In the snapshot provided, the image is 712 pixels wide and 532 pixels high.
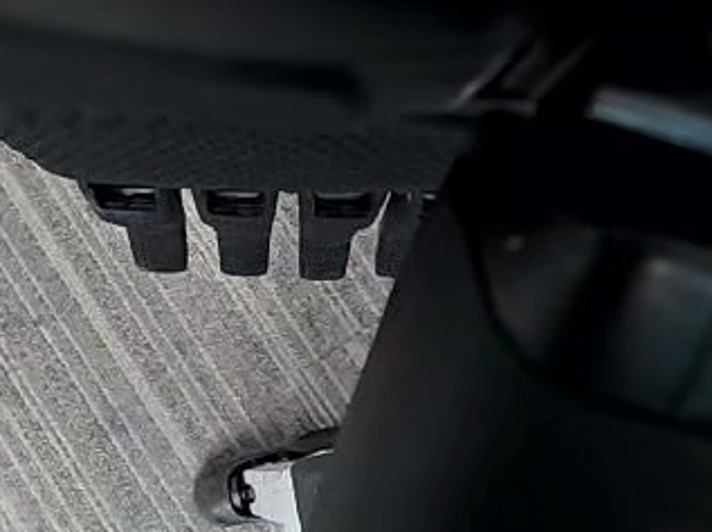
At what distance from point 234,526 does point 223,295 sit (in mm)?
195

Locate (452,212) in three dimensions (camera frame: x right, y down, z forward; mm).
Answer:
(8, -4, 59)

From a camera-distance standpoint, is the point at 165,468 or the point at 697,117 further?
the point at 165,468

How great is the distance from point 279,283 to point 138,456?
18.8 centimetres

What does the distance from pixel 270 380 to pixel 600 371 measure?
0.519 m

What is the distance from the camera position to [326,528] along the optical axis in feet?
0.211

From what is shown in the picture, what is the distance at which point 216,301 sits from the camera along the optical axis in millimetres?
564

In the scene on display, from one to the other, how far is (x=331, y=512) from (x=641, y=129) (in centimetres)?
4.2

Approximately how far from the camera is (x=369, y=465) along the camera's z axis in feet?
0.198

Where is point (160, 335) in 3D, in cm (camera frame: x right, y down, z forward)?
(-16.4, 5.7, 55.5)

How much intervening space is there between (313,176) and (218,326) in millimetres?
500

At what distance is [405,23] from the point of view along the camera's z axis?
0.053m

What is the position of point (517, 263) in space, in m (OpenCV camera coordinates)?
(0.012, 0.000, 0.053)

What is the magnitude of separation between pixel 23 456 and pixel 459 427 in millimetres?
571

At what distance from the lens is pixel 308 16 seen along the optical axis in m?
0.053

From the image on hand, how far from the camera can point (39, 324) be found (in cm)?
55.1

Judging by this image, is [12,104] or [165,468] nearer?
[12,104]

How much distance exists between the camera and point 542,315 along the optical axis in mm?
51

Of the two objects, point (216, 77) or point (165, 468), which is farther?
point (165, 468)

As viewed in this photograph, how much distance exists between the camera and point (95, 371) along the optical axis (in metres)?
0.544

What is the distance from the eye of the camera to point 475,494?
52 millimetres
